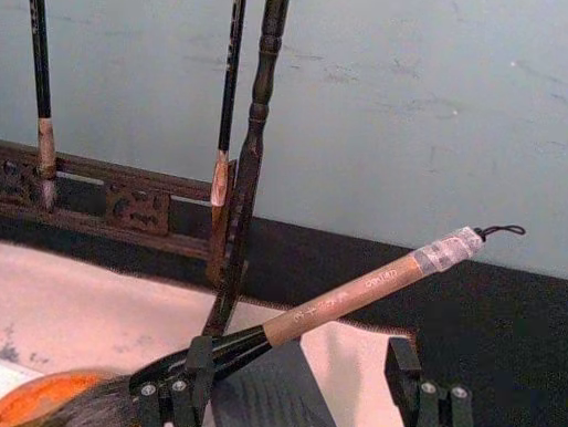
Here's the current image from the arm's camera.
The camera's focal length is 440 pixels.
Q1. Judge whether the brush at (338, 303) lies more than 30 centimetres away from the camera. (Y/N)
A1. N

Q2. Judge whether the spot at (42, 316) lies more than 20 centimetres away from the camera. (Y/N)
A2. Y

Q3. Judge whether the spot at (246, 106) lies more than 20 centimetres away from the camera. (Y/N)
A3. Y

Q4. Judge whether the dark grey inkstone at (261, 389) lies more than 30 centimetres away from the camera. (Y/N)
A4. N

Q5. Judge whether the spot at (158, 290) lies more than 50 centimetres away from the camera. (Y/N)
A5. N

